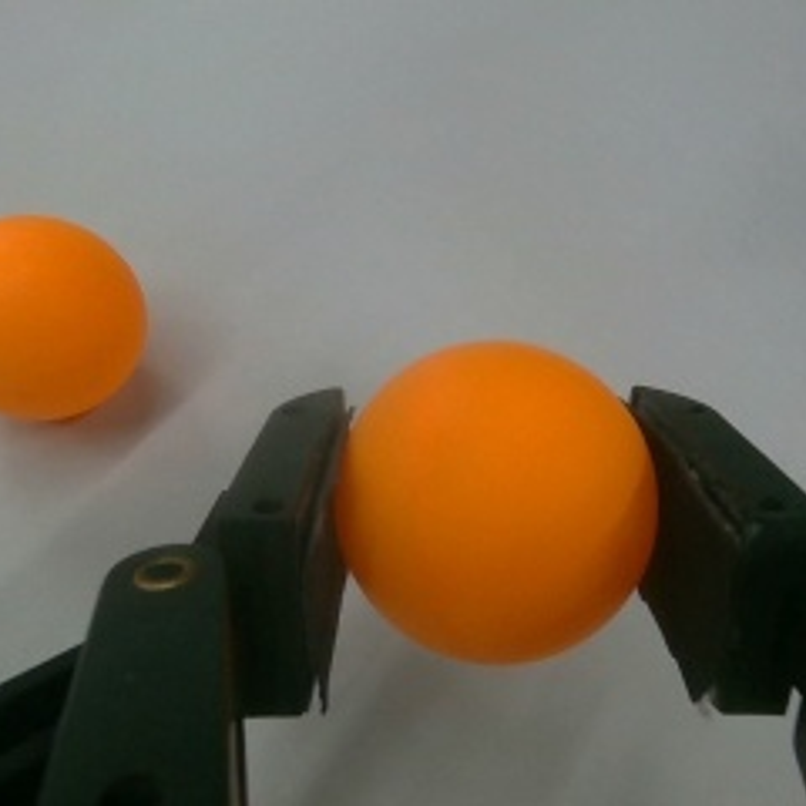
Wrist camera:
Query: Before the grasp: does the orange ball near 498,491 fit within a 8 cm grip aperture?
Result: yes
